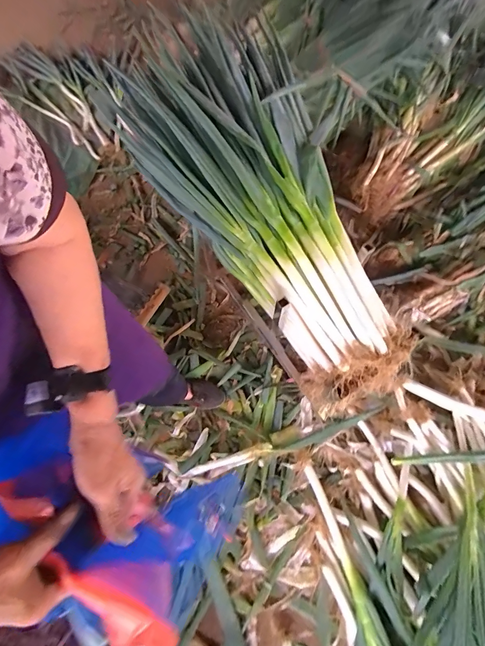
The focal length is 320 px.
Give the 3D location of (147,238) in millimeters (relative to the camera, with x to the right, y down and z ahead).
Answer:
(-397, -360, 1364)

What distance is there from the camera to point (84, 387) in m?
0.339

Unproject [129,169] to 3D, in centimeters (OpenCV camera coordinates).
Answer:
(-51.3, -70.6, 147.1)

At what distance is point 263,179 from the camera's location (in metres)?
0.793

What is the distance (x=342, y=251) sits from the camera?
2.718 feet

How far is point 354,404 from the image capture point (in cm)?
107.9

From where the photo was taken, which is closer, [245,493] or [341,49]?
[245,493]

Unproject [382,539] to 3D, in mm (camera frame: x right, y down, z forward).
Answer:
(401, 617, 942)

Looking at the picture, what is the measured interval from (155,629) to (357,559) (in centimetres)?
82.6

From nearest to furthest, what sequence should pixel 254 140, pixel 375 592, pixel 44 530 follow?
pixel 44 530
pixel 254 140
pixel 375 592

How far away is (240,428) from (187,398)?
0.200 m

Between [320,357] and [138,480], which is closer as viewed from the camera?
[138,480]

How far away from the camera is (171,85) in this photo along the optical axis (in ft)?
2.525

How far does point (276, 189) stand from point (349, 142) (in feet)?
2.491

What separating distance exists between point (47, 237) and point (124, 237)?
1.167 meters

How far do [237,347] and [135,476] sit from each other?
869 mm

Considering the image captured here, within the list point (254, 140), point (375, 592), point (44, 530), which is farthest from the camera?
point (375, 592)

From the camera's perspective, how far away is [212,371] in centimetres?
116.9

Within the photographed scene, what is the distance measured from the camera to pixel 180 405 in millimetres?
1119

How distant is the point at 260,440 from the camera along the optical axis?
105.3 cm

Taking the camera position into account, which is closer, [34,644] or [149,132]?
[149,132]

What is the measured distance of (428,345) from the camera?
1170mm

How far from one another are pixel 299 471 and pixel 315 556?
0.219m
